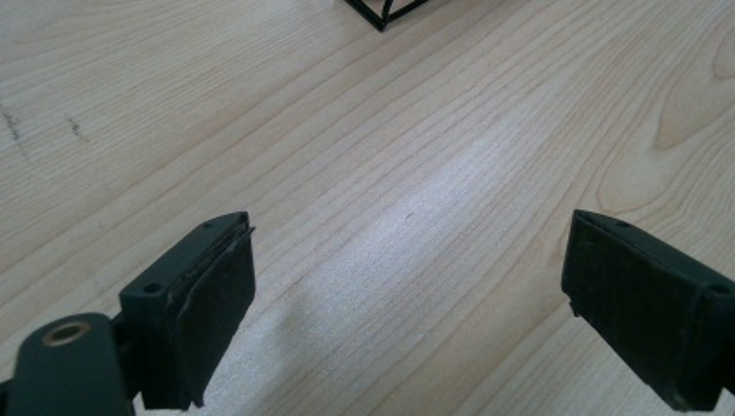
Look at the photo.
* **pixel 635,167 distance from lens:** 157 mm
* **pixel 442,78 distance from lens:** 173 mm
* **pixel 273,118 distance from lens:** 163 mm
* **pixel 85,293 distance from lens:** 134 mm
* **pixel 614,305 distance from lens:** 80 mm
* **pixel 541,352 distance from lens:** 129 mm
